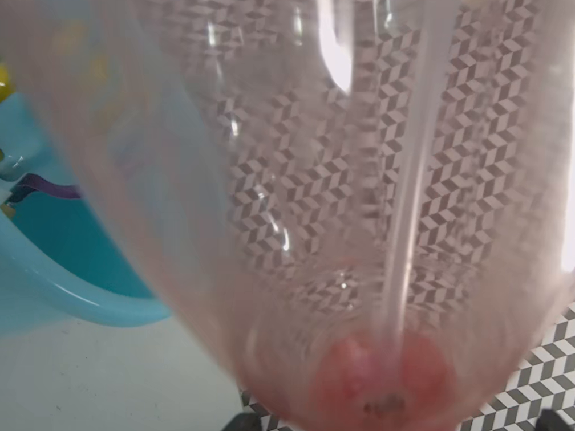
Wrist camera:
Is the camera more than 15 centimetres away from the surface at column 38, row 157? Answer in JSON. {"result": true}
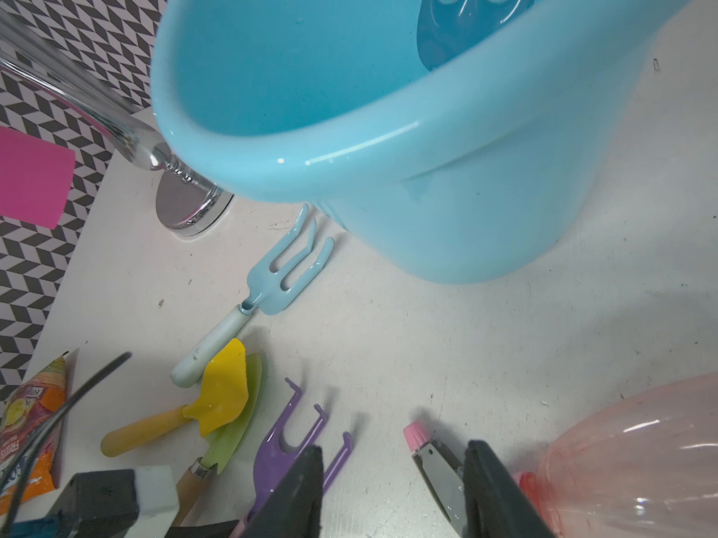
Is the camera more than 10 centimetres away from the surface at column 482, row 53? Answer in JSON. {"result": false}
